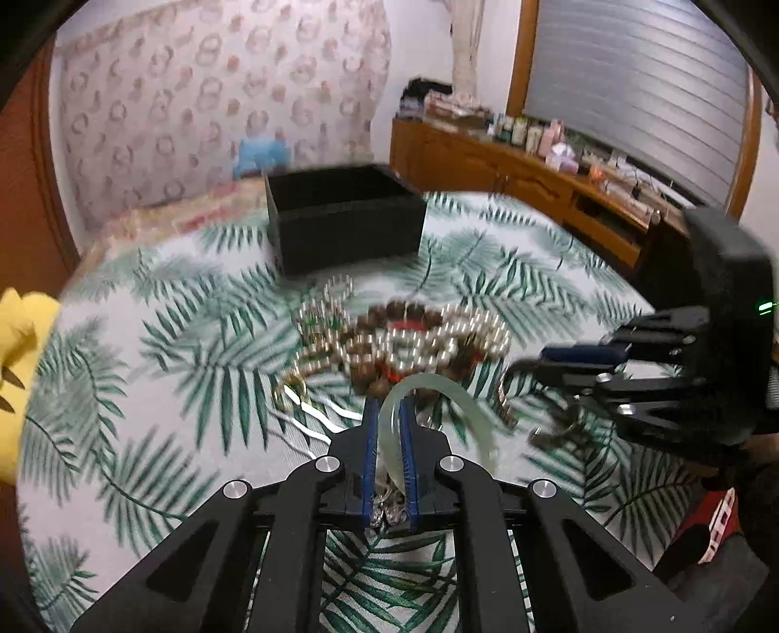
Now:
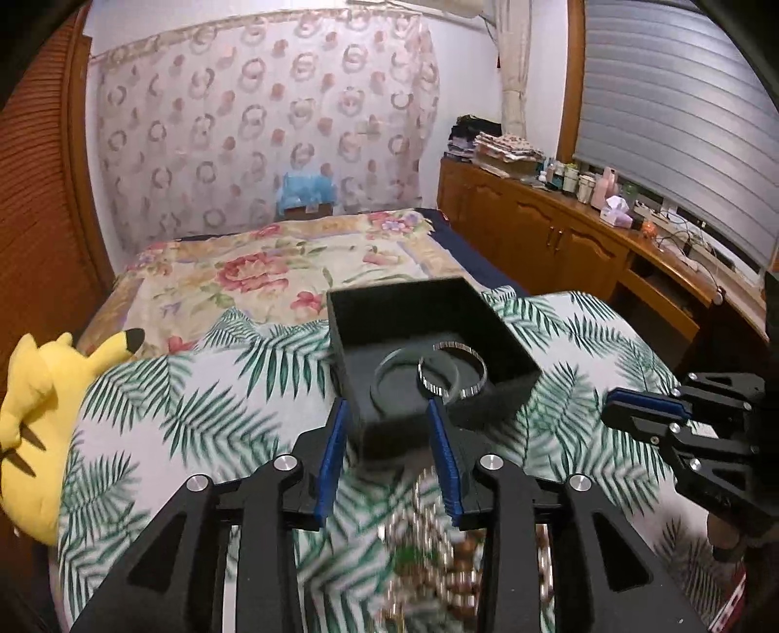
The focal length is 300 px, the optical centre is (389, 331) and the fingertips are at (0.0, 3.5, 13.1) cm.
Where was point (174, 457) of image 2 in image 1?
[140, 303]
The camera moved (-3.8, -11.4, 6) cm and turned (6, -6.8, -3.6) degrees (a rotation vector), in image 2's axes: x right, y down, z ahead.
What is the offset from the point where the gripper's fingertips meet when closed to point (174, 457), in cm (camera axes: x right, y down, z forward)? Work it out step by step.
Same point in image 1: (140, 303)
Lens distortion: too large to triangulate
Depth ≈ 17.0 cm
Right of the camera ≈ -16.4 cm
Down from the camera ≈ 9.6 cm
Offset = (right, down, depth) - fingertips = (-16.4, 9.6, 17.0) - (0.0, 3.5, 13.1) = (-16.4, 6.1, 3.9) cm
Would the fingertips close on that exact spot? no
